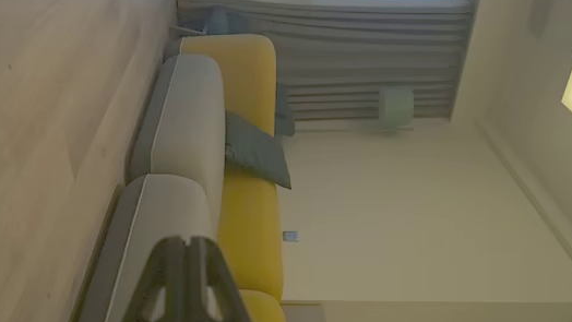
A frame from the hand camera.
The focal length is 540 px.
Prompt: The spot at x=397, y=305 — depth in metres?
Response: 2.98 m

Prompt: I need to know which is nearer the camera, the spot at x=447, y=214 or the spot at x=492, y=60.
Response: The spot at x=447, y=214

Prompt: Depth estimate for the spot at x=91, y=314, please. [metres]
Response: 1.43 m

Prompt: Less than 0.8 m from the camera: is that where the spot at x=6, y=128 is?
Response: No

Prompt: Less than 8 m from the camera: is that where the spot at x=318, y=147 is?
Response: Yes

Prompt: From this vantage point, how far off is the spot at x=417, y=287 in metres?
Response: 3.05 m

